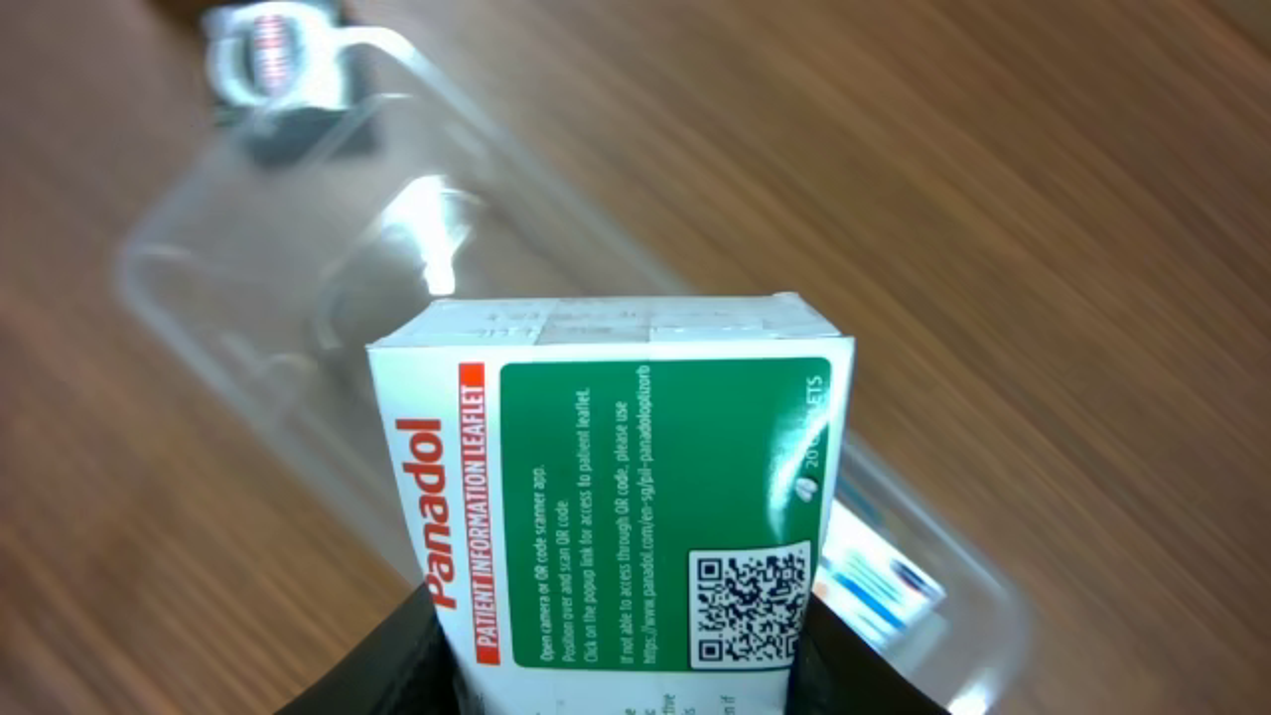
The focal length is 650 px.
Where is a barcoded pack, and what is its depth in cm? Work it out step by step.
Pixel: (616, 426)
Edges: (407, 510), (829, 503)
Size in pixels = √((829 − 407)² + (510 − 503)²) = 422 px
Real size ≈ 4.5 cm
Depth = focal length × real size ÷ size in pixels = 650 × 4.5 ÷ 422 = 6.9 cm
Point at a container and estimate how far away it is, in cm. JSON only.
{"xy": [284, 259], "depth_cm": 31.9}
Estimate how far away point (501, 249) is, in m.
0.32
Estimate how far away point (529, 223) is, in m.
0.32
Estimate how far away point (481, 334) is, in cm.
7.1
